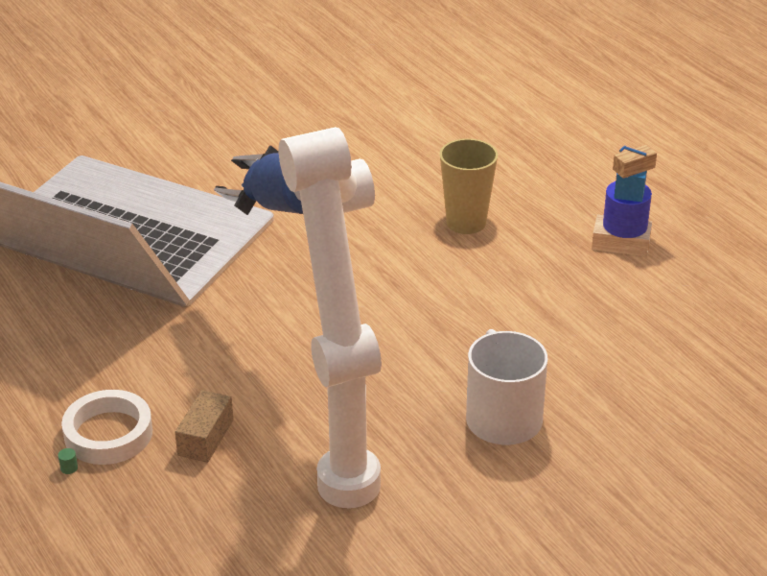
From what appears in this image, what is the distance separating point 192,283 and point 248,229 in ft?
0.45

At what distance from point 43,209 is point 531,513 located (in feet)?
2.27

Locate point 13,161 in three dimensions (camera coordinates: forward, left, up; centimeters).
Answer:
(225.3, 54.2, 18.5)

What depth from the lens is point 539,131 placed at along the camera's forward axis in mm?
2315

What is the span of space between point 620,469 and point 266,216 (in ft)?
2.13

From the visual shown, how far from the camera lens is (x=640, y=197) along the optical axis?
2012 mm

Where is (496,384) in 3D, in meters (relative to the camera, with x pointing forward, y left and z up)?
(1.719, -0.126, -0.108)

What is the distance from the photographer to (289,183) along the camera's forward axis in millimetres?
1537

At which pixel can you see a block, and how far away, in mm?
[634, 161], 1985 mm

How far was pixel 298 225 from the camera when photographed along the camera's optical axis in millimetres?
2122

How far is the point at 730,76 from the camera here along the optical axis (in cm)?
244.4

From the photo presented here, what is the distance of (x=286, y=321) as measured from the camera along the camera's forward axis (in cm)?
195.4

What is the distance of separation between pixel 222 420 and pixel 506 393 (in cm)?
32.8

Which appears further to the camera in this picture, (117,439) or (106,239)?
(106,239)

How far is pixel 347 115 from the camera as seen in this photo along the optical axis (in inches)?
92.62

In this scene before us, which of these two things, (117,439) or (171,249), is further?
(171,249)

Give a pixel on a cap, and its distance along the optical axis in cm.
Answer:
(67, 461), 172.4 cm

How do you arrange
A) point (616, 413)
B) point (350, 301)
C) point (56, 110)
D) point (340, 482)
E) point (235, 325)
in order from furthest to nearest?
point (56, 110) > point (235, 325) > point (616, 413) > point (340, 482) > point (350, 301)

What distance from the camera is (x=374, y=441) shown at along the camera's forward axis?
177.8 cm
